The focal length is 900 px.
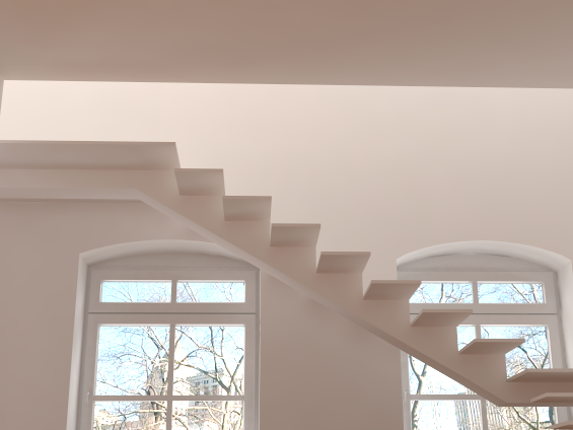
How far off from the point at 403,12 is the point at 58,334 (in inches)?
130

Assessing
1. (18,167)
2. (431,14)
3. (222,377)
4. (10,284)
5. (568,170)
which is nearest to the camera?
(431,14)

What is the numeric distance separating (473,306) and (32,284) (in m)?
3.25

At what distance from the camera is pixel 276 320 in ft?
21.0

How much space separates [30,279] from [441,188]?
307 cm

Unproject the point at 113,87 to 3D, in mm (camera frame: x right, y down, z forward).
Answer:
(-1332, -978, 6918)

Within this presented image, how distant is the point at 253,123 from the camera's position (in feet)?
22.5

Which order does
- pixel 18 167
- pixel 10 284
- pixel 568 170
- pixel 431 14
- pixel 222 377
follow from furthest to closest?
pixel 222 377, pixel 568 170, pixel 10 284, pixel 18 167, pixel 431 14

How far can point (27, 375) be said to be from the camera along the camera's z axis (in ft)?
20.4

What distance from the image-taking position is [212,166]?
6745 millimetres

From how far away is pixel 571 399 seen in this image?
501cm

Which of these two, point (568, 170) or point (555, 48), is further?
point (568, 170)

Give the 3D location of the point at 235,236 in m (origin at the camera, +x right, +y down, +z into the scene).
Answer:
(-0.33, 0.14, 5.88)

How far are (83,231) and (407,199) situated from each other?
2.39 m

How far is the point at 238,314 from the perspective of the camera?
6.74m

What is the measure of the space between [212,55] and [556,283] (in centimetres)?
335

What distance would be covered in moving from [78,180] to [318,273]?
1703mm

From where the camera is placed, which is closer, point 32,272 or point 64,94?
point 32,272

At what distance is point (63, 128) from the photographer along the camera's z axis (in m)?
6.80

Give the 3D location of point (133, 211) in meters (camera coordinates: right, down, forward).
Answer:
(-1.12, -0.03, 6.62)

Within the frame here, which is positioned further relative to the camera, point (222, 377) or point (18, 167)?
point (222, 377)

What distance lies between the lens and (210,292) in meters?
8.59

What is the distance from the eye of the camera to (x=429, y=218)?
263 inches
